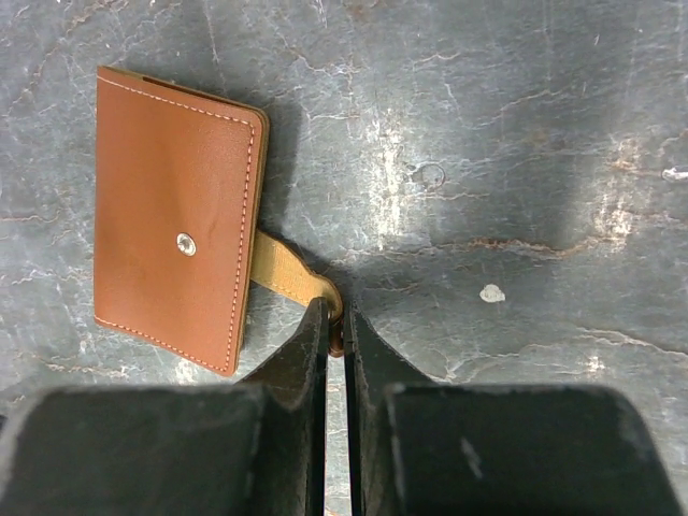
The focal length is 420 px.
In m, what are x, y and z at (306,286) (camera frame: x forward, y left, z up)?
(0.154, 0.013, -0.010)

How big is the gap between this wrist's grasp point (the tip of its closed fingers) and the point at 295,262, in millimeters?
22

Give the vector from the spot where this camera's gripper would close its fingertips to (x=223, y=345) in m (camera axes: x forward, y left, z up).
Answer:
(0.017, 0.045, -0.016)

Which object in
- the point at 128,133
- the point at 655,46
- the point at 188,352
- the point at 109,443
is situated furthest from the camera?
the point at 188,352

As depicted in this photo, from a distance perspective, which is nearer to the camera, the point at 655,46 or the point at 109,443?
the point at 109,443

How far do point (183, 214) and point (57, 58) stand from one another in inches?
3.79

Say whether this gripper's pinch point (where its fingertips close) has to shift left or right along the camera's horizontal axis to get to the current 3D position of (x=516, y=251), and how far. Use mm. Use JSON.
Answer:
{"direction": "right", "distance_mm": 54}

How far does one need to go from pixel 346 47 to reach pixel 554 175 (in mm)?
71

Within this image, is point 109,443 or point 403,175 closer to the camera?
point 109,443

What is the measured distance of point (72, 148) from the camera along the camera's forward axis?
7.49 inches

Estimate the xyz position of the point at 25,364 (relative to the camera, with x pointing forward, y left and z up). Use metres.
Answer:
(0.276, 0.210, -0.070)

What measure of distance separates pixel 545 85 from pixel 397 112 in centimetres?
4.0

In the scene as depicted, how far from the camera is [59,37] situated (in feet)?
0.566

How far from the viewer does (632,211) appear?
0.356ft

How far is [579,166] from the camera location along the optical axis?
0.362 ft

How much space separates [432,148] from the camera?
0.409 ft

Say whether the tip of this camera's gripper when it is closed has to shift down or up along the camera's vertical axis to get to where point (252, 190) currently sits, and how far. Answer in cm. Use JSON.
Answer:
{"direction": "up", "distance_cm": 4.0}

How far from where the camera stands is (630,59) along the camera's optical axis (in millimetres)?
99

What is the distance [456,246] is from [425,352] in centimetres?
4.0

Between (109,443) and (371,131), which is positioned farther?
(371,131)

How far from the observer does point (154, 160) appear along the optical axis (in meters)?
0.150

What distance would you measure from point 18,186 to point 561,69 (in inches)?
9.83

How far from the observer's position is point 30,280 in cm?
24.0

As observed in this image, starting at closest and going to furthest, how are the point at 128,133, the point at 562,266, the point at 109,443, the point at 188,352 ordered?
the point at 109,443 → the point at 562,266 → the point at 128,133 → the point at 188,352

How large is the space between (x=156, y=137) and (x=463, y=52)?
104 mm

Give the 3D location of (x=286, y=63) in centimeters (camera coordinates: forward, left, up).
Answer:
(13.5, 1.8, 6.3)

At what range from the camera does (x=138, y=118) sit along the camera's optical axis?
0.147 meters
